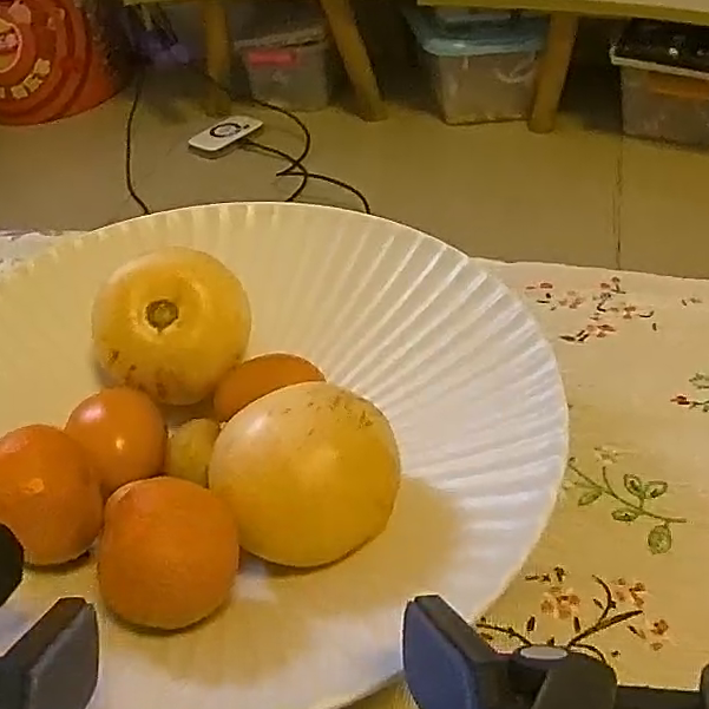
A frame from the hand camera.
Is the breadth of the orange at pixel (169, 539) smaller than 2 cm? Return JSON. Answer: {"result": false}
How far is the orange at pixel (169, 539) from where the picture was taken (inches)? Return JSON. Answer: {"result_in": 8.0}
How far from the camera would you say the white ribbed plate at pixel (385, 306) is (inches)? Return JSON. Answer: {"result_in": 11.2}
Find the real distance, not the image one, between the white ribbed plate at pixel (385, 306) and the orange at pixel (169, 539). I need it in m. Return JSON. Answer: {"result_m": 0.121}
